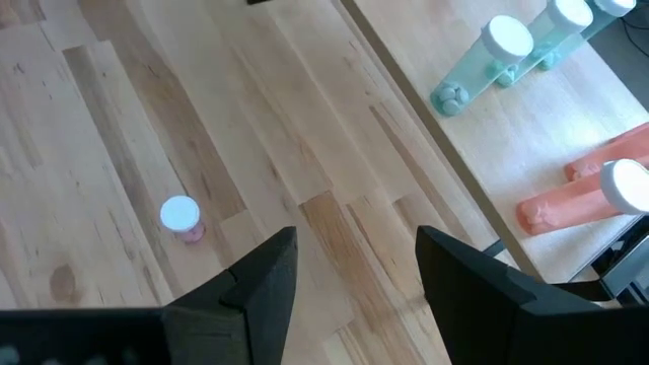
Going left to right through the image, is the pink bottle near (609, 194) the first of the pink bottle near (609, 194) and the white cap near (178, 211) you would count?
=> no
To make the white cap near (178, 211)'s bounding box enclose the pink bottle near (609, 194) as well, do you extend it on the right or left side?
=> right
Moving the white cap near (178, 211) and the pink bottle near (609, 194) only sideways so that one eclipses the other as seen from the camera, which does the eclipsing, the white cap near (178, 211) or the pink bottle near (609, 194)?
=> the pink bottle
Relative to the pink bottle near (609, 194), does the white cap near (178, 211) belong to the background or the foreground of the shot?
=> the background
